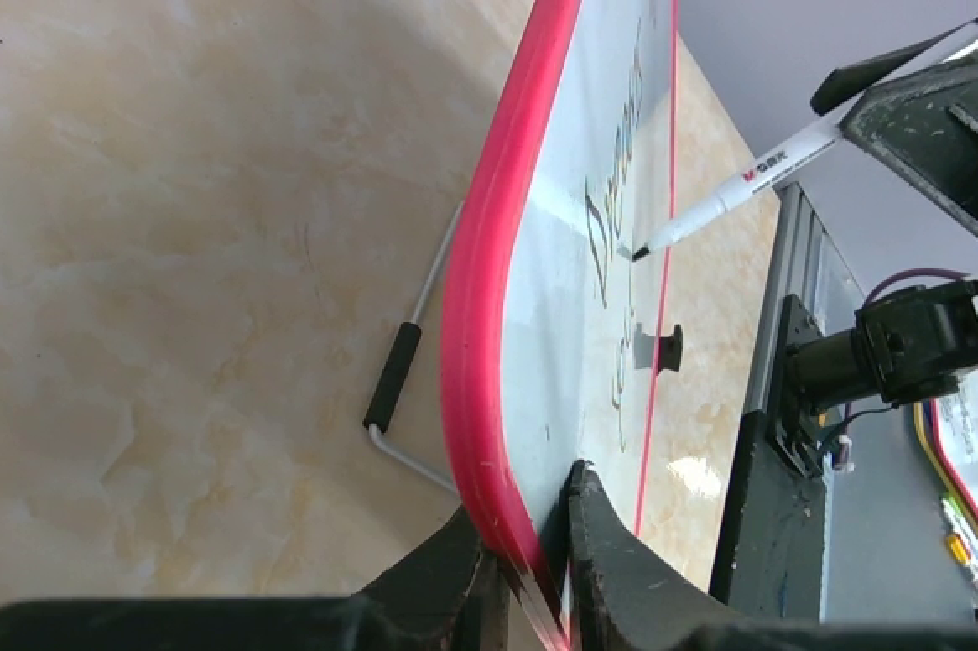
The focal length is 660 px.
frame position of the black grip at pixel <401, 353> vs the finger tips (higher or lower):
Higher.
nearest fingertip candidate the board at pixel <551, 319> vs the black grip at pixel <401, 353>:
The board.
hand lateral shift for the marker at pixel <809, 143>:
Right by 89 mm.
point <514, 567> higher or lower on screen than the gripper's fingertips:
Lower.
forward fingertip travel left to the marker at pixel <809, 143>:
123 mm.
